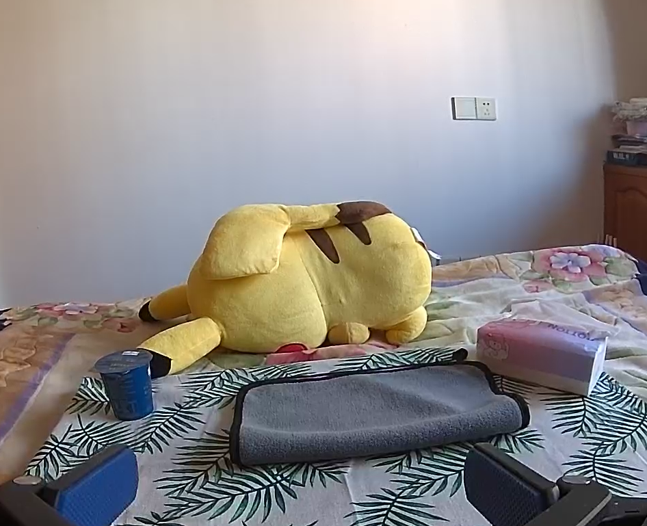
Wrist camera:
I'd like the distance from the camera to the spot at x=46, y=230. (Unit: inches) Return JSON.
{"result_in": 65}
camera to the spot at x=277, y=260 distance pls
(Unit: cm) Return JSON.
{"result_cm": 72}
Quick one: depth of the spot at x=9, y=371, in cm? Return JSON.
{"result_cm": 62}
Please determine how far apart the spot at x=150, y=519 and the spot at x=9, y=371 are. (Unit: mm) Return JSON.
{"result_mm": 418}
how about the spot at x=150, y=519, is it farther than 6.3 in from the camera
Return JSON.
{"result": true}
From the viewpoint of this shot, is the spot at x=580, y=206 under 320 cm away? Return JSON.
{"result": true}
